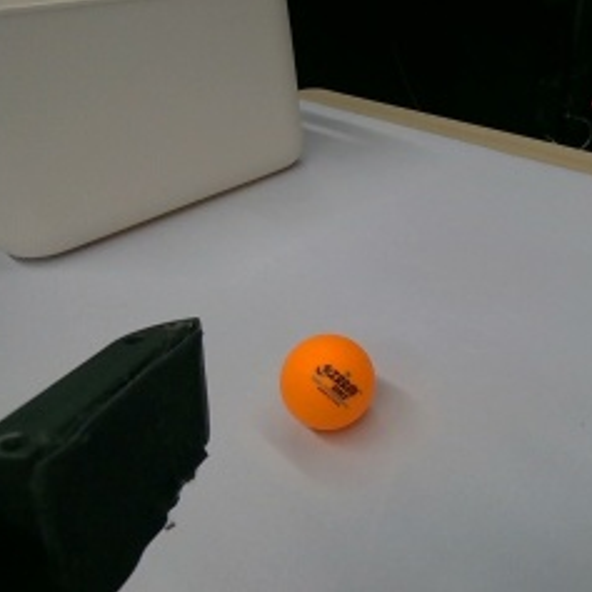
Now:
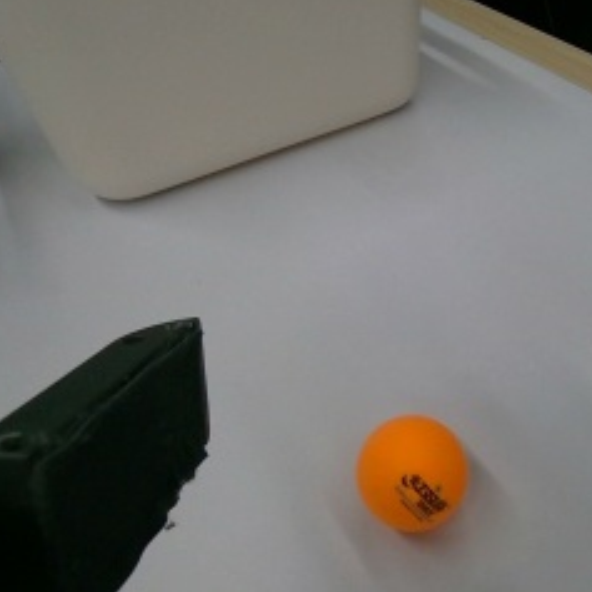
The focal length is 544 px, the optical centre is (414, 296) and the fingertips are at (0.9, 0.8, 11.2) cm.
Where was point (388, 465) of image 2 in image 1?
[304, 364]
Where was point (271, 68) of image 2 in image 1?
[172, 134]
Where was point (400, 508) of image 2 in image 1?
[318, 395]
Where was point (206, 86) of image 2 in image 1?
[115, 149]
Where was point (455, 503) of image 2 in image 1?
[366, 395]
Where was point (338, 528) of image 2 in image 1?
[268, 444]
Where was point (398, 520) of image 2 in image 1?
[318, 416]
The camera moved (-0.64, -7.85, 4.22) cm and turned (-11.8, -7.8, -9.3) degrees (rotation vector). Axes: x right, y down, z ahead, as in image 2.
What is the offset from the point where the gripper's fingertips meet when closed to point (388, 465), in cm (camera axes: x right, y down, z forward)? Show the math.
Same point in image 1: (304, 364)
Lens distortion: small
Corrected for the turn = (304, 364) rotated by (11.8, 7.8, 9.3) degrees = (379, 239)
Parallax in y = 239 - 465 = -226 px
Pixels from centre = 239 - 296 = -57 px
Depth = (focal length · move down - pixels from centre · move ahead) / parallax = (544 · (-7.85) - (-57) · 4.22) / (-226) = (-4270.4 - (-240.54)) / (-226) = -4029.86 / (-226) = 17.8 cm
Right of the camera = (x - centre x) · depth / focal length = (388 - 414) · 17.8 / 544 = -0.9 cm
Down from the camera = (y - centre y) · depth / focal length = (465 - 296) · 17.8 / 544 = 5.5 cm
From the fingertips = (right, down, depth) - fingertips = (-0.9, 5.5, 17.8) - (0.9, 0.8, 11.2) = (-1.8, 4.7, 6.6) cm
Between the fingers? no
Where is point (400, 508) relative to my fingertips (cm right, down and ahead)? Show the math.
Same point in image 1: (318, 395)
Lens distortion: small
Corrected for the turn = (318, 395) rotated by (11.8, 7.8, 9.3) degrees = (388, 271)
Parallax in y = 271 - 508 = -237 px
Pixels from centre = 271 - 296 = -25 px
Depth = (focal length · move down - pixels from centre · move ahead) / parallax = (544 · (-7.85) - (-25) · 4.22) / (-237) = (-4270.4 - (-105.5)) / (-237) = -4164.9 / (-237) = 17.6 cm
Right of the camera = (x - centre x) · depth / focal length = (400 - 414) · 17.6 / 544 = -0.5 cm
Down from the camera = (y - centre y) · depth / focal length = (508 - 296) · 17.6 / 544 = 6.9 cm
From the fingertips = (right, down, depth) - fingertips = (-0.5, 6.9, 17.6) - (0.9, 0.8, 11.2) = (-1.4, 6.1, 6.4) cm
Between the fingers? no
